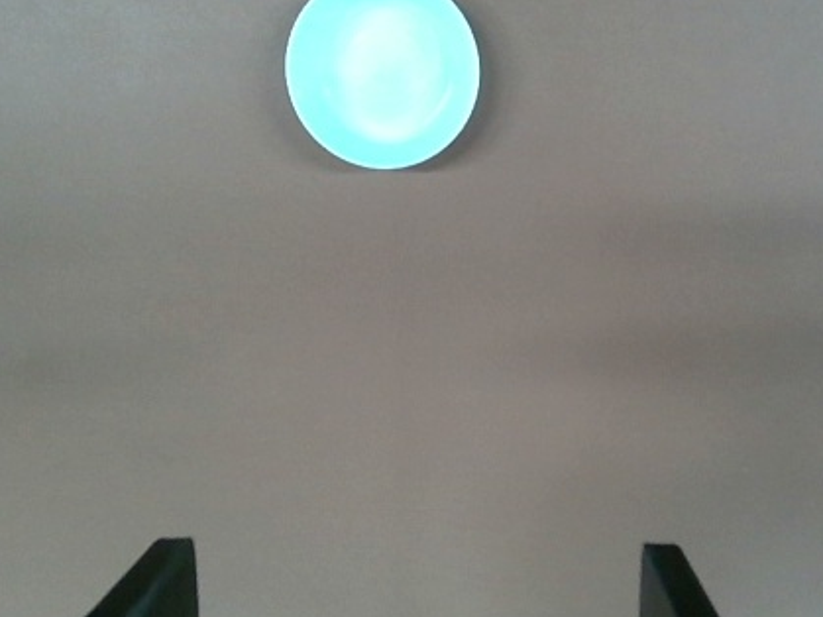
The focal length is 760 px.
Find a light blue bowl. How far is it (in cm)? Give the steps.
Location: (382, 63)
Opposite edges: (285, 68), (478, 68)
Apparent span = 478 - 285 = 193 px
Actual span: about 12.2 cm
Depth = focal length * actual span / apparent span = 760 * 12.2 / 193 = 48.0 cm
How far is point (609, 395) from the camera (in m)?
0.582
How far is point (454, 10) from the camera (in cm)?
46.7
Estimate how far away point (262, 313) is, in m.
0.556
